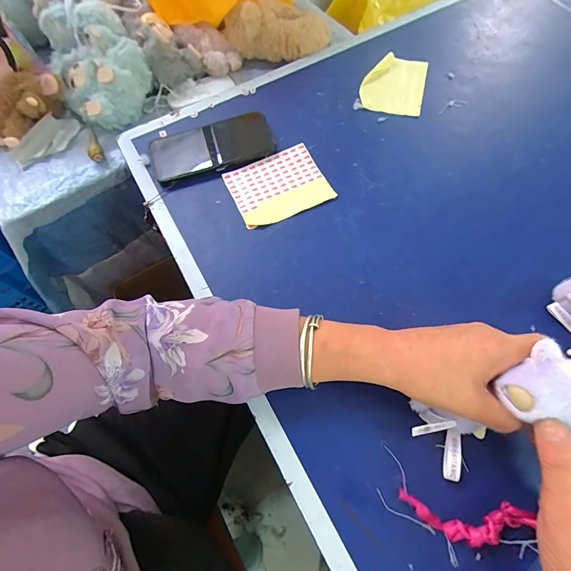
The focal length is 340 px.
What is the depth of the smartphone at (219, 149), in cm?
46.9
